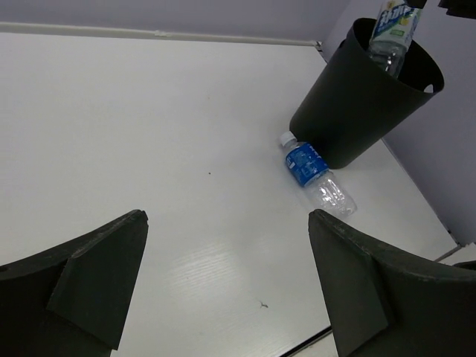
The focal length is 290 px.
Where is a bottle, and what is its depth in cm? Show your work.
Location: (308, 167)
Edges: (282, 134), (344, 217)
Size in pixels = √((344 - 282)² + (217 - 134)²) = 104 px
Actual size ≈ 21.3 cm
Distance = focal length · actual size / size in pixels = 290 · 21.3 / 104 = 59.4 cm
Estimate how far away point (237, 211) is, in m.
0.517
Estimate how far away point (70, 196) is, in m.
0.429
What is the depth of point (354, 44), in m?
0.479
